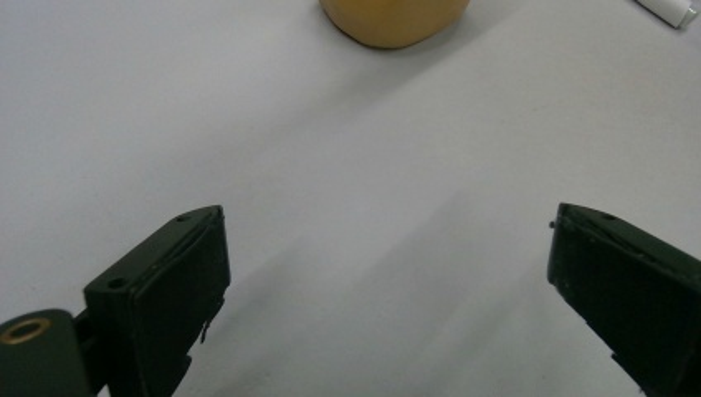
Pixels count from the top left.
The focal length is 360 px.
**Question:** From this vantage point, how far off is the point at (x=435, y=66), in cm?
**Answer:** Roughly 17.7 cm from the viewpoint.

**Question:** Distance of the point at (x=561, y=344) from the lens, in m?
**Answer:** 0.114 m.

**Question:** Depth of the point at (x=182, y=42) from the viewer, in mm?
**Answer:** 174 mm, roughly.

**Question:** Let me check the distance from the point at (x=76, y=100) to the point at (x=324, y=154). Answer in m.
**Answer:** That's roughly 0.110 m.

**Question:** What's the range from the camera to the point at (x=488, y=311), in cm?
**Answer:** Approximately 11.8 cm.

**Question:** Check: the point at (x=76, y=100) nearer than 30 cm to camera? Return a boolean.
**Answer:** true

